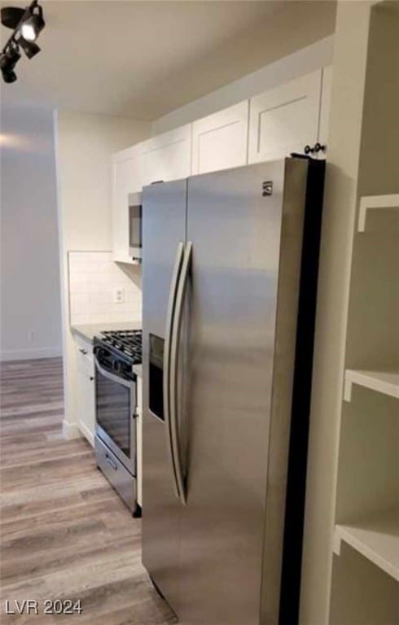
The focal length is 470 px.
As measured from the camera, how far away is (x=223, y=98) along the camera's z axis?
2859mm

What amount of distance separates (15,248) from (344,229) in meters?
5.88

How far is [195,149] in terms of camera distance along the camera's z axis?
8.18 feet

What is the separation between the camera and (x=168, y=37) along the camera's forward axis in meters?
2.17

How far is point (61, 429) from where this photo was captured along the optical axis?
4129 millimetres

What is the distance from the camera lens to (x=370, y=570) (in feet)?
4.45

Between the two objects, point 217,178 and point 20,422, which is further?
point 20,422

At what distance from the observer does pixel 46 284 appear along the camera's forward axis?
658cm

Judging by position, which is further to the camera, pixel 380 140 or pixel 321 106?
pixel 321 106

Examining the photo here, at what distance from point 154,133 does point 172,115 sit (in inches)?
12.7

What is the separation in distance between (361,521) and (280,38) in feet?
6.64

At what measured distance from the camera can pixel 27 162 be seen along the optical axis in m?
5.98

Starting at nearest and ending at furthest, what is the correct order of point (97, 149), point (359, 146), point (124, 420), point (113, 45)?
point (359, 146)
point (113, 45)
point (124, 420)
point (97, 149)

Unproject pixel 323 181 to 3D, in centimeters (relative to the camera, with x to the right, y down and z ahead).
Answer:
(33, -35, 126)

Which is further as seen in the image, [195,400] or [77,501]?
[77,501]

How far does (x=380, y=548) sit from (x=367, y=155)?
97 cm

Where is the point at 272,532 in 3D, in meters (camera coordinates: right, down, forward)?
(0.22, 0.65, 1.39)

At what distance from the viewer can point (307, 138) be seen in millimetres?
1734

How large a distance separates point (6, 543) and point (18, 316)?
432cm

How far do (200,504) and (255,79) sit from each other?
220 centimetres

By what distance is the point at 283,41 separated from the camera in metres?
2.19

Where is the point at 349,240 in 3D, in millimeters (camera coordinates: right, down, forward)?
(382, -183, 1198)

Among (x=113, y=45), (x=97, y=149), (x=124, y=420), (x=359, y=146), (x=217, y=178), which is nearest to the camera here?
(x=359, y=146)
